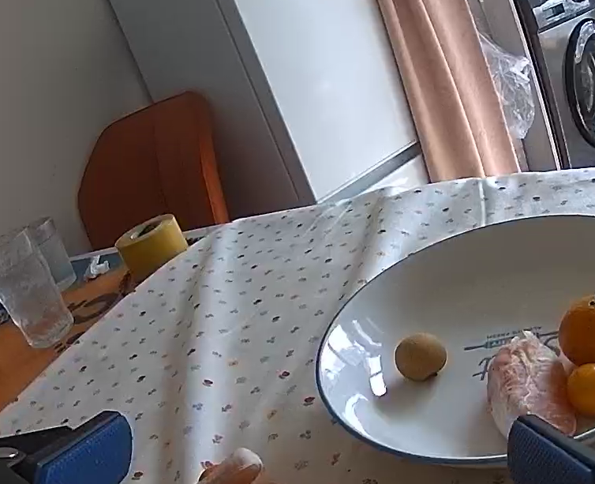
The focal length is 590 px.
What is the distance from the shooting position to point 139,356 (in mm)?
487

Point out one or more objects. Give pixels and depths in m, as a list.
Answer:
- brownish longan (420, 358): 0.306 m
- small kumquat (591, 388): 0.228 m
- white bowl (457, 268): 0.367 m

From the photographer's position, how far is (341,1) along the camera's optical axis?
1.175 m

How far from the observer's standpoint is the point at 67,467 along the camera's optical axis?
0.316ft

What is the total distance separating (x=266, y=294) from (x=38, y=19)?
1.201 meters

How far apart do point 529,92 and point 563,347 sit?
139.1 cm

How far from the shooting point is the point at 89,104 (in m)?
1.425

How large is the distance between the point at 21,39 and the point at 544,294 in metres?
1.395

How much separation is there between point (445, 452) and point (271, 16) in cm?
99.6

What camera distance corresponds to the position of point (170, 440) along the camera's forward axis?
0.355m

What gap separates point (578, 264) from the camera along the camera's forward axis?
1.065ft

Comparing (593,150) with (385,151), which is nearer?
(385,151)

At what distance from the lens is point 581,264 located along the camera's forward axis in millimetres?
324

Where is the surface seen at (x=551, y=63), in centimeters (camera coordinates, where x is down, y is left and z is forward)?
(-53.5, -74.3, 156.8)

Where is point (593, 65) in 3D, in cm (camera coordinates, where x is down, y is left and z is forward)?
(-59.2, -96.1, 169.3)

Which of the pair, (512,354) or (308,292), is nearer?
(512,354)

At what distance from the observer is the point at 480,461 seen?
0.669 feet

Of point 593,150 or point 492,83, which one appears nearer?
point 492,83
